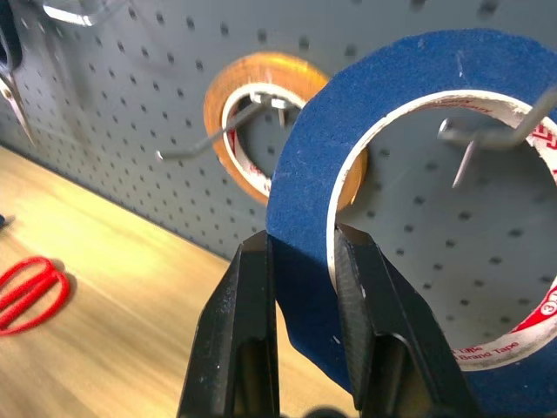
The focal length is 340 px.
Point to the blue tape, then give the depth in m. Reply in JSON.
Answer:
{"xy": [374, 112], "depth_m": 0.095}

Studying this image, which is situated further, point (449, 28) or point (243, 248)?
point (449, 28)

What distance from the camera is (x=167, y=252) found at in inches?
15.45

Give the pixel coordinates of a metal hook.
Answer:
(488, 131)

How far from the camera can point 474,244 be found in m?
0.191

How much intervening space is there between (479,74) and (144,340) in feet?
1.101

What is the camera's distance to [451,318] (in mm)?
246

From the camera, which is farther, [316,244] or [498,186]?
[498,186]

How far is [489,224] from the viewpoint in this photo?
17.8 centimetres

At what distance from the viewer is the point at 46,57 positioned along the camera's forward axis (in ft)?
0.987

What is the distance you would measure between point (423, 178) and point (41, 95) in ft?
1.260

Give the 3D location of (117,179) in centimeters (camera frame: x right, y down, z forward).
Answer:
(-18.2, -3.4, 39.8)

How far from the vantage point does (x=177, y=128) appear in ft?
0.872

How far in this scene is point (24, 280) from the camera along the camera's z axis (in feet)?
1.246

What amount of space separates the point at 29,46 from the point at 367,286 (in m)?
0.368

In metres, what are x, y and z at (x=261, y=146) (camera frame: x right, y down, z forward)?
(-0.008, -0.041, 0.227)

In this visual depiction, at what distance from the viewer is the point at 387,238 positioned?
22.3 centimetres

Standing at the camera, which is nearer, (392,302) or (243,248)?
(392,302)

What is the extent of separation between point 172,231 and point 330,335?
34.5 cm
